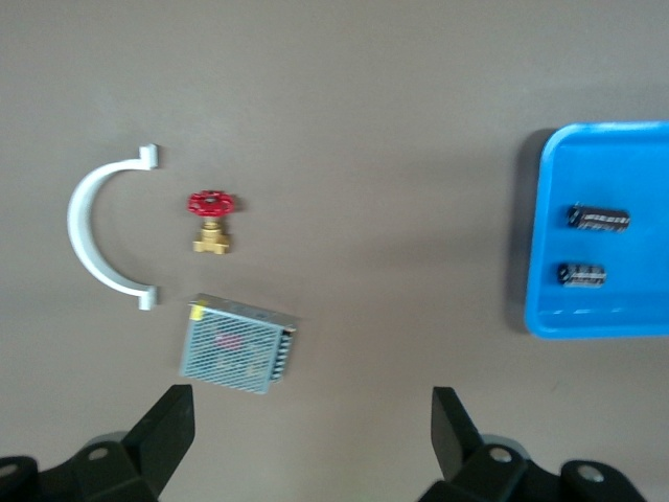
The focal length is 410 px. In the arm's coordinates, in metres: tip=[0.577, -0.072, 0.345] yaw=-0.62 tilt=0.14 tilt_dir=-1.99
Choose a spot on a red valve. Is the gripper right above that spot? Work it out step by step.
Red valve: at (210, 203)
Spot straight below the gripper: (321, 243)
Gap right in the image ~ -0.123 m
Gap up in the image ~ 0.056 m
Image right, in the arm's axes = (cos(yaw), sin(yaw)) = (cos(-0.62), sin(-0.62)) = (0.814, -0.581)
Image up, in the arm's axes = (-sin(yaw), cos(yaw)) = (0.581, 0.814)
Move = gap right * image right + gap up * image up = -0.123 * (0.814, -0.581) + 0.056 * (0.581, 0.814) = (-0.068, 0.117) m
New position = tip + move = (0.577, -0.072) + (-0.068, 0.117) = (0.509, 0.045) m
Length of the move = sqrt((-0.068)**2 + 0.117**2) = 0.135 m
Lined up (within 0.02 m)? 0.135 >= 0.02, so no
